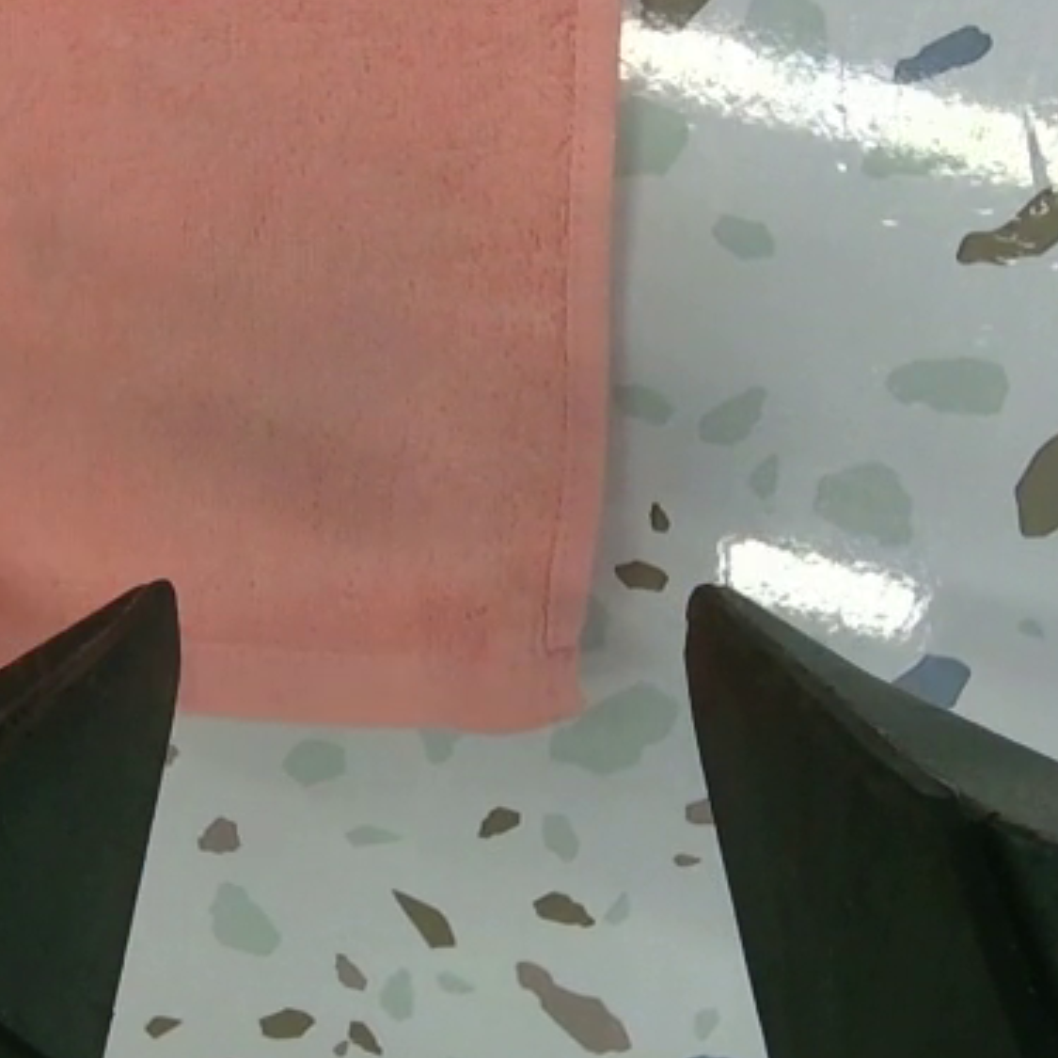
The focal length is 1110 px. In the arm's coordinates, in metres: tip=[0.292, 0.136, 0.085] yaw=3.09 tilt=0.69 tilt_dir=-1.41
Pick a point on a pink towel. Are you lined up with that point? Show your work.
Pink towel: at (83, 193)
Where the gripper would land if lowered straight down: (498, 493)
Offset right in the picture ~ -0.083 m
Offset up in the picture ~ 0.060 m
Picture right, in the arm's axes = (cos(yaw), sin(yaw)) = (cos(3.09), sin(3.09)) = (-0.999, 0.052)
Picture up, in the arm's axes = (-sin(yaw), cos(yaw)) = (-0.052, -0.999)
Move = offset right * picture right + offset up * picture up = -0.083 * (-0.999, 0.052) + 0.060 * (-0.052, -0.999) = (0.080, -0.064) m
Target = tip + move = (0.292, 0.136) + (0.080, -0.064) = (0.372, 0.072) m
Distance to move = sqrt(0.080**2 + (-0.064)**2) = 0.102 m
Lined up (within 0.02 m)? 0.102 >= 0.02, so no
